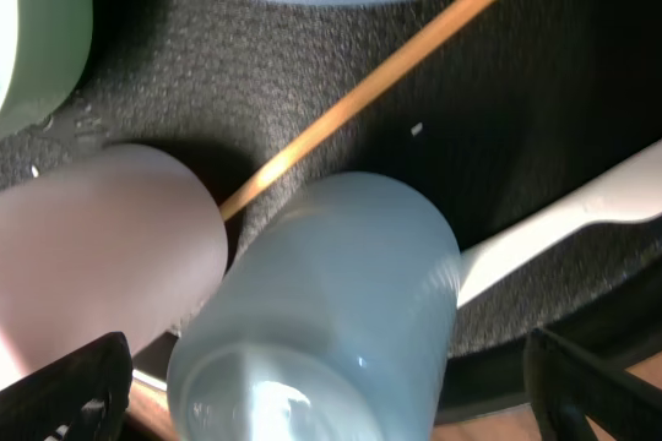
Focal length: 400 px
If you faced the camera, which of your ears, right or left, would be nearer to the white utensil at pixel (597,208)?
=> left
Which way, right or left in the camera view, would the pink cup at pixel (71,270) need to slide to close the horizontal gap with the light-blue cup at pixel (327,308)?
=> right
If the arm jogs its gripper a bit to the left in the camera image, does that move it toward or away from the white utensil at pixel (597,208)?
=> away from
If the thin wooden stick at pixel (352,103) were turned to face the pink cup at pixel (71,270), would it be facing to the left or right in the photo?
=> left
